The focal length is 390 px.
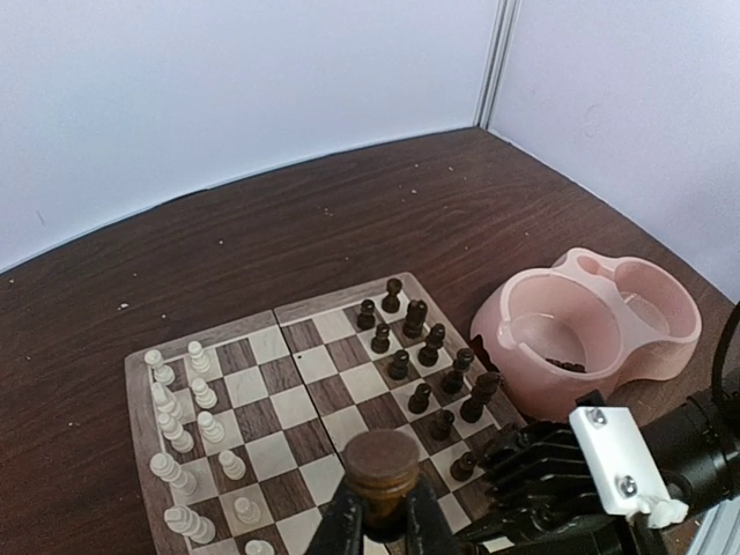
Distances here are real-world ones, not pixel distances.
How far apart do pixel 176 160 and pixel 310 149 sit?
227 millimetres

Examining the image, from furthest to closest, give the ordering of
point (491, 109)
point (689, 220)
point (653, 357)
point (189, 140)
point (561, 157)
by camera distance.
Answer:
point (491, 109), point (561, 157), point (689, 220), point (189, 140), point (653, 357)

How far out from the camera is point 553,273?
0.376 m

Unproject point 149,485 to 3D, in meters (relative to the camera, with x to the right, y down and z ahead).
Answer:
(-0.161, 0.137, 0.216)

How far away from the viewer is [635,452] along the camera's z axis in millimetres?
100

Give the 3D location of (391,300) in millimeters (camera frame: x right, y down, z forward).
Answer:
(10, 10, 348)

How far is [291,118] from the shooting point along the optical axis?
566 millimetres

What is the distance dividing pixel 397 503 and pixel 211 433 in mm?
216

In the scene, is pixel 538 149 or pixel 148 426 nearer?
pixel 148 426

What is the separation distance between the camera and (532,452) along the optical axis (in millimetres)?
101

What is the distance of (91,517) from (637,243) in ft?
2.515

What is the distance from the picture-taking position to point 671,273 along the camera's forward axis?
495mm

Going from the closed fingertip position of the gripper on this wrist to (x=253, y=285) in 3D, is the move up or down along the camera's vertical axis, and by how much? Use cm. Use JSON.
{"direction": "up", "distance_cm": 5.7}

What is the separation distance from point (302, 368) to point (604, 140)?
681 millimetres

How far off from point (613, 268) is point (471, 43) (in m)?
0.554

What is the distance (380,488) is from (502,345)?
0.895ft

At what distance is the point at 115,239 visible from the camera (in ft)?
1.407

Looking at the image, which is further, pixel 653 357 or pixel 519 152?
pixel 519 152

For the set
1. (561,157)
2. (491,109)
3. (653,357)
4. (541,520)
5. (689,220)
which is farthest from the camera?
(491,109)

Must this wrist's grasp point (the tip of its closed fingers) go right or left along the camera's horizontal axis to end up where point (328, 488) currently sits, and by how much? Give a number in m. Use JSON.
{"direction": "left", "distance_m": 0.035}

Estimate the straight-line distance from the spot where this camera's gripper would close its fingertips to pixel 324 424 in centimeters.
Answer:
18.6

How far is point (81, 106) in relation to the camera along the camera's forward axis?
35.5 cm

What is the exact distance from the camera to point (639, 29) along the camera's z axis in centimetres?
46.6

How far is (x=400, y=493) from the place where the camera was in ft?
0.235

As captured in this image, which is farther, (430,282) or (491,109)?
(491,109)

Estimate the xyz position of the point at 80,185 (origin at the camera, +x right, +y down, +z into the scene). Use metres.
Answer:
(-0.412, -0.141, 0.413)

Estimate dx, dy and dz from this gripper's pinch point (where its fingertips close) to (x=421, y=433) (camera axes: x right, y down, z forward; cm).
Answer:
(2.9, 5.3, 17.9)
